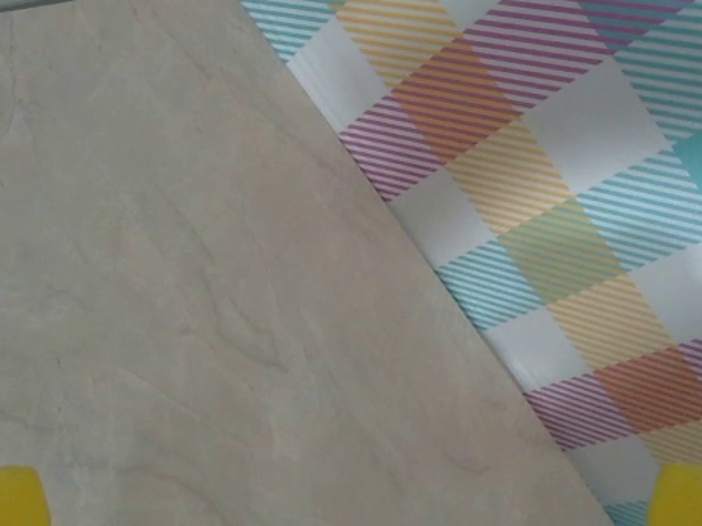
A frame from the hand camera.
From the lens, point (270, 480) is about 41 centimeters away.
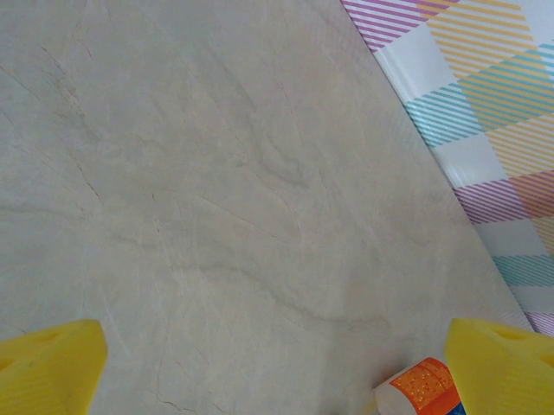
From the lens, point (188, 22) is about 31 centimeters away.
